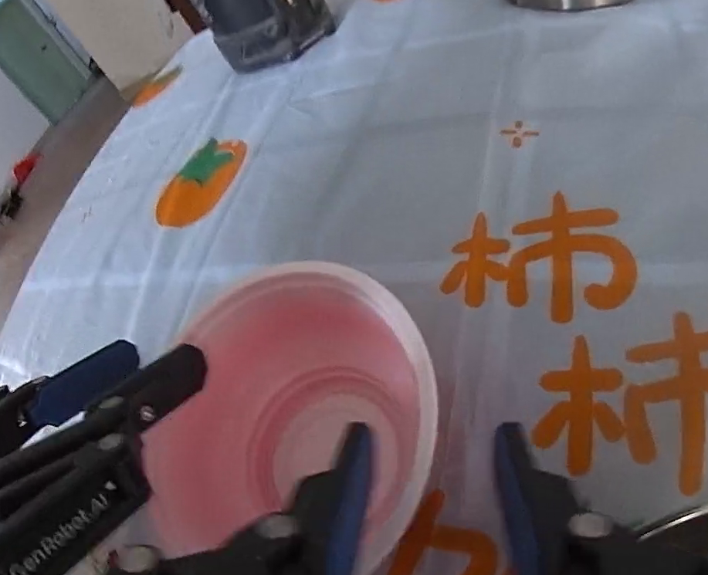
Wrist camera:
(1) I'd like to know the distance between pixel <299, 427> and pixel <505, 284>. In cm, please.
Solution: About 9.9cm.
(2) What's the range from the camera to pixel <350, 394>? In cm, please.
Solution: About 17.4cm.
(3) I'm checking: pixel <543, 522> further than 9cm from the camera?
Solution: No.
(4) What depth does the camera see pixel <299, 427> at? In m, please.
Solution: About 0.175m.
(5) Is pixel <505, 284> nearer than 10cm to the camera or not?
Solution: No.
